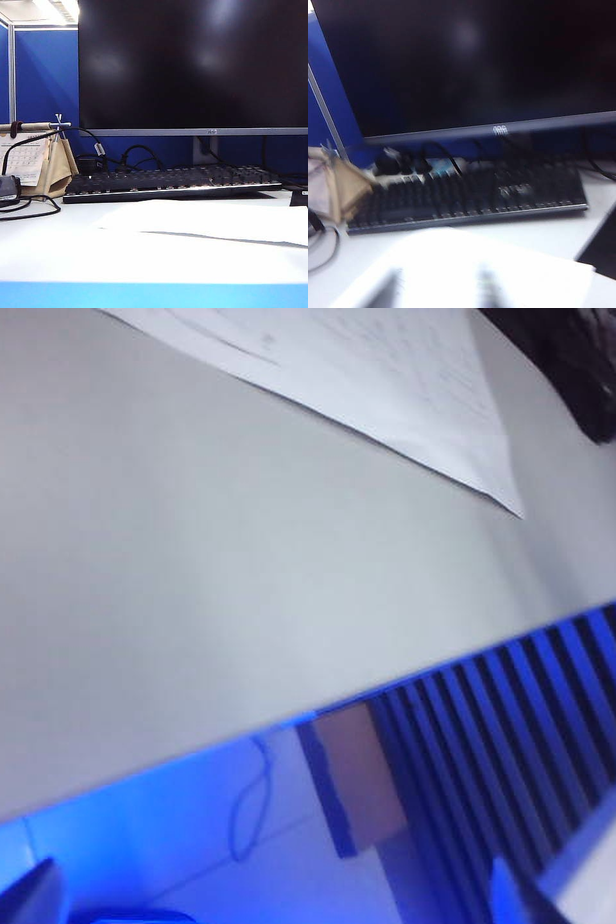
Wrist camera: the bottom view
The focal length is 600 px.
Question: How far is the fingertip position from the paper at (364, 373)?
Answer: I'd put it at 26.3 centimetres.

